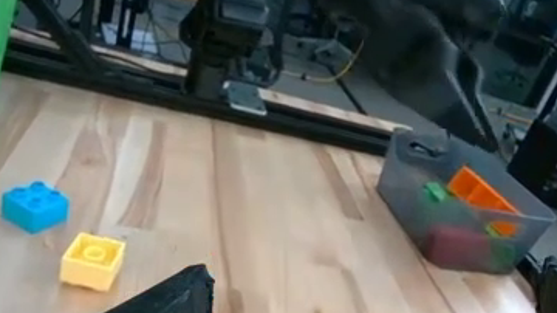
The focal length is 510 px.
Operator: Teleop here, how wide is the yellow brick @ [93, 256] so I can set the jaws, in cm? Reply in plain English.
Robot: Measured across, the yellow brick @ [93, 256] comes to 3.5 cm.
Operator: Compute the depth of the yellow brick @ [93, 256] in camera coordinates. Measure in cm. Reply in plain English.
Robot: The photo places the yellow brick @ [93, 256] at a depth of 34.4 cm.
